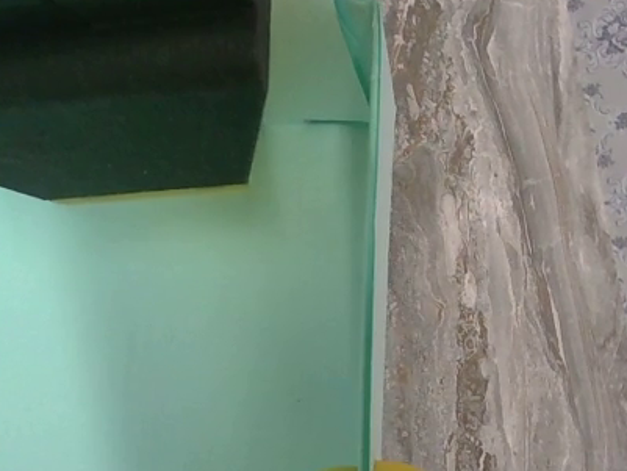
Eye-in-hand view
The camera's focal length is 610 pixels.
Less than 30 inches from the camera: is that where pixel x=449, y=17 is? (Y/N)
Y.

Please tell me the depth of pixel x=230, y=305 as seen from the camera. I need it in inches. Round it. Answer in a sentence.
Its depth is about 6 inches.

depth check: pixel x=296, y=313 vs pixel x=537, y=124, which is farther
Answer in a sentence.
It would be pixel x=537, y=124.

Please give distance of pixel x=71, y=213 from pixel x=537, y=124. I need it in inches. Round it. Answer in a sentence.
The distance is about 12 inches.

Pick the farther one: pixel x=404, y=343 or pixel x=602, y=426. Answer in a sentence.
Pixel x=602, y=426 is farther.

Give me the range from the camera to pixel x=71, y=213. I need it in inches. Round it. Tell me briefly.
Roughly 6 inches.

